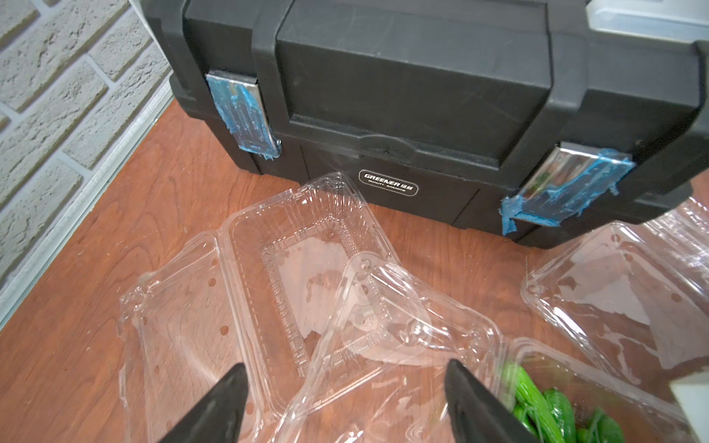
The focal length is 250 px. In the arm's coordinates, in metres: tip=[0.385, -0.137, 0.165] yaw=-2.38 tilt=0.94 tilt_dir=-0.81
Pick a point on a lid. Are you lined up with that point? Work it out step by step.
Lid: at (384, 337)
Where the gripper would land, going straight down: (351, 362)
Offset right in the image ≈ 0.031 m
Offset up in the image ≈ 0.020 m
Image right, in the arm's axes = (cos(yaw), sin(yaw)) = (cos(-2.38), sin(-2.38)) = (-0.724, -0.690)
Image up, in the arm's axes = (-sin(yaw), cos(yaw)) = (0.690, -0.724)
Move = offset right * image right + offset up * image up = 0.031 * (-0.724, -0.690) + 0.020 * (0.690, -0.724) = (-0.009, -0.036) m
Goal = tip + move = (0.385, -0.137) + (-0.009, -0.036) = (0.376, -0.173) m
Length of the move = sqrt((-0.009)^2 + (-0.036)^2) = 0.037 m
Lined up (within 0.02 m)? 0.037 >= 0.02, so no
